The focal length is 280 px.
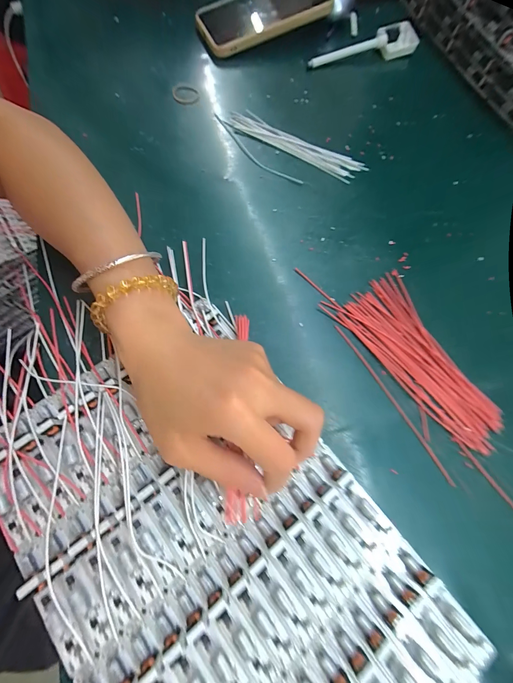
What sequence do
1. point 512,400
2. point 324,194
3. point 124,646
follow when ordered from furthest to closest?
1. point 324,194
2. point 512,400
3. point 124,646

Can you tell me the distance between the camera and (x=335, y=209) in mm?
275

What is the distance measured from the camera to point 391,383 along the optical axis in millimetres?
224

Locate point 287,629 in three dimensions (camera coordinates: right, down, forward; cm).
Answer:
(1.9, 17.2, 16.8)

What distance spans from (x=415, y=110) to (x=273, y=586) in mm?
469

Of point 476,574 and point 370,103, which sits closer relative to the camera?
point 476,574

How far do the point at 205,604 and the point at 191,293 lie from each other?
0.698ft

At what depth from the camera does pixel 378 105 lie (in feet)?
1.038

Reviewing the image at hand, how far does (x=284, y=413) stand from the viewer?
153 mm

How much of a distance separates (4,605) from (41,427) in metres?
0.242

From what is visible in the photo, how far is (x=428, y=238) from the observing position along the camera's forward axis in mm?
272

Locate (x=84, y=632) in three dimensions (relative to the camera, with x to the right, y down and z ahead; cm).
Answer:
(-9.8, 16.7, 16.1)

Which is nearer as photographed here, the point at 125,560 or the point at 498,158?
the point at 125,560

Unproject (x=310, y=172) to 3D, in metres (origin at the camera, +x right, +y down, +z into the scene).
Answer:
(0.057, -0.176, 0.293)

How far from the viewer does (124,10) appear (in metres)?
0.544

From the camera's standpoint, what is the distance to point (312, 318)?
0.239 metres

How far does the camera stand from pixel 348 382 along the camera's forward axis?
223 mm

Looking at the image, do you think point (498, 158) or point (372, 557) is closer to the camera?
point (372, 557)

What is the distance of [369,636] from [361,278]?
24.6cm

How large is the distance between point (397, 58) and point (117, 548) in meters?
0.551

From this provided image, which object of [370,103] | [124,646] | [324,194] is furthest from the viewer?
[370,103]

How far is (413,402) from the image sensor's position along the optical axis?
219 millimetres

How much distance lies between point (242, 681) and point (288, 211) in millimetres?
340
